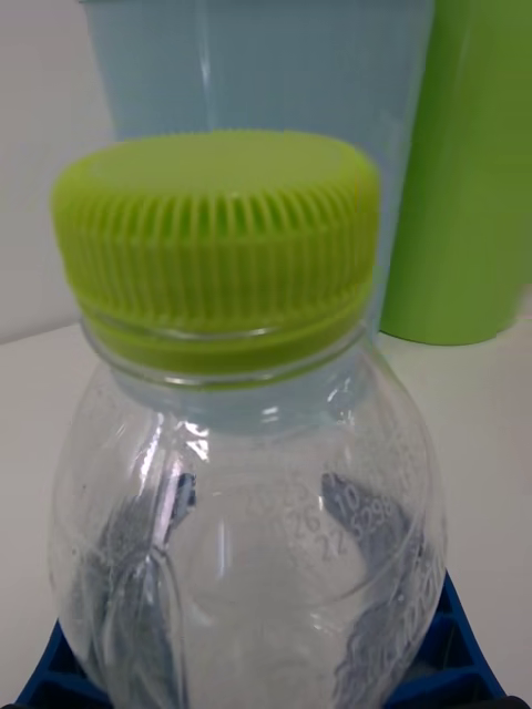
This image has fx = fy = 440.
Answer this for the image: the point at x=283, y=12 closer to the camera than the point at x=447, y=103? Yes
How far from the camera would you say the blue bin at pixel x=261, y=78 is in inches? 6.1 in
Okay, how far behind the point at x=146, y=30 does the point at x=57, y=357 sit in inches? 7.8 in
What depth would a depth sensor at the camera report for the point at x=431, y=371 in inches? 12.5 in
